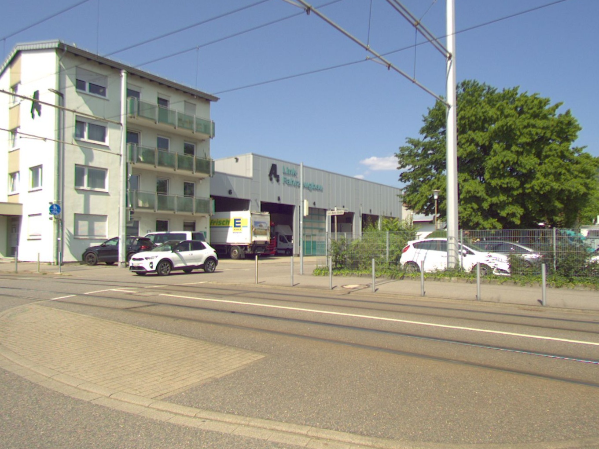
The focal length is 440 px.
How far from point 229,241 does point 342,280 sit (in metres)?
19.6

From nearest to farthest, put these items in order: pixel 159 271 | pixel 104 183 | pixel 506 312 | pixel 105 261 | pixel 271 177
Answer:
1. pixel 506 312
2. pixel 159 271
3. pixel 105 261
4. pixel 104 183
5. pixel 271 177

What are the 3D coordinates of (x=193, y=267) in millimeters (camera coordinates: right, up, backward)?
(-4711, -1847, -19491)

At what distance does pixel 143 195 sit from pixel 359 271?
1630cm

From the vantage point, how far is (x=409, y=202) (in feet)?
99.7

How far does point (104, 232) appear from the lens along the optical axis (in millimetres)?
26295

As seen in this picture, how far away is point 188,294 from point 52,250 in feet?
52.0

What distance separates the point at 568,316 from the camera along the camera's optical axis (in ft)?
28.7

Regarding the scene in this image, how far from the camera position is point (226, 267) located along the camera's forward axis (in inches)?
1056

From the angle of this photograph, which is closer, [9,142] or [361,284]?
[361,284]

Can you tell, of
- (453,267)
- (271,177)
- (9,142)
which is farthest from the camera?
(271,177)

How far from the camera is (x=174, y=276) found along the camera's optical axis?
19110mm

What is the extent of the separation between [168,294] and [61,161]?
16670mm

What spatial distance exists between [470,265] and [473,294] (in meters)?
3.17

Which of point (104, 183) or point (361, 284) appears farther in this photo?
point (104, 183)

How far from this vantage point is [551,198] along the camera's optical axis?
87.6 feet

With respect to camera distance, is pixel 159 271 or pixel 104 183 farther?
pixel 104 183

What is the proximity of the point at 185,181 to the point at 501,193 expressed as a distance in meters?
20.8

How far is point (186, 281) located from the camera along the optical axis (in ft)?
53.6

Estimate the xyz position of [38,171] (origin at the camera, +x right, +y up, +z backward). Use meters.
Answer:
(-15.16, 2.98, -25.44)

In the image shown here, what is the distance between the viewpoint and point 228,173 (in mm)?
38374

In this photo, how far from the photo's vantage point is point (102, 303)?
9.91m

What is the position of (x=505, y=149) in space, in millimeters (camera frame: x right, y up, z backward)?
(12567, 4459, -27003)
